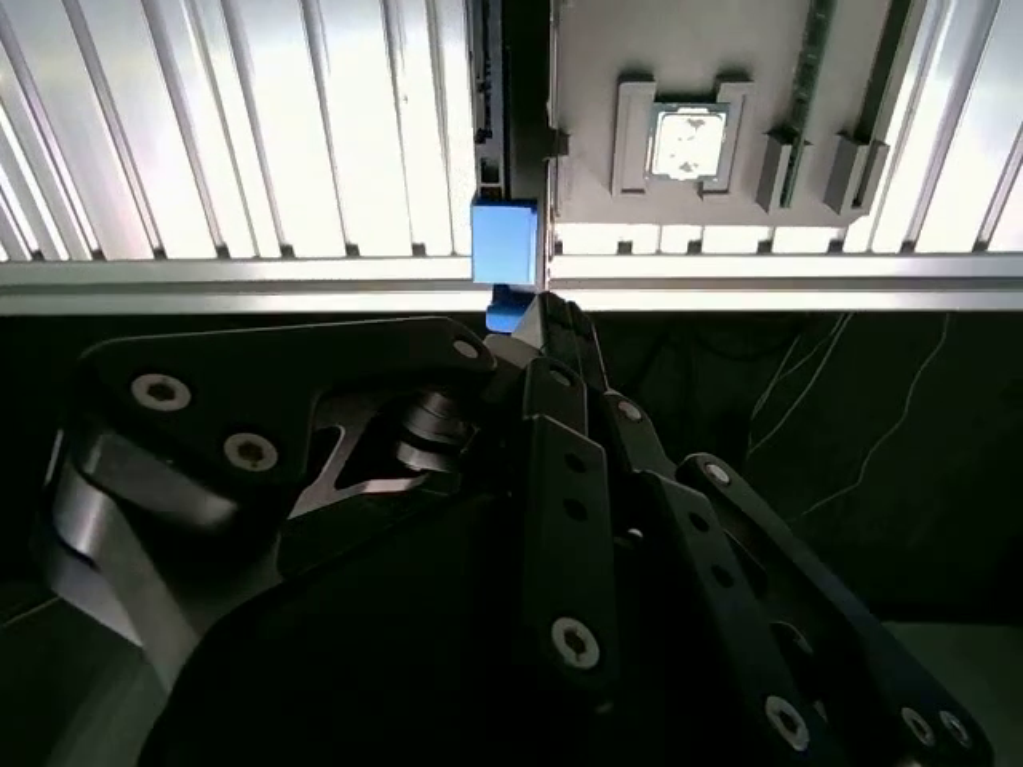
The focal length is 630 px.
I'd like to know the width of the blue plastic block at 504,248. 0.8 inches
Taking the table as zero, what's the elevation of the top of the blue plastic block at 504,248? 6.3 inches
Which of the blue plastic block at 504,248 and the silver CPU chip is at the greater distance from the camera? the silver CPU chip
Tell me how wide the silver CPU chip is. 1.4 inches
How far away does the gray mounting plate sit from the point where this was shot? 11.8 inches
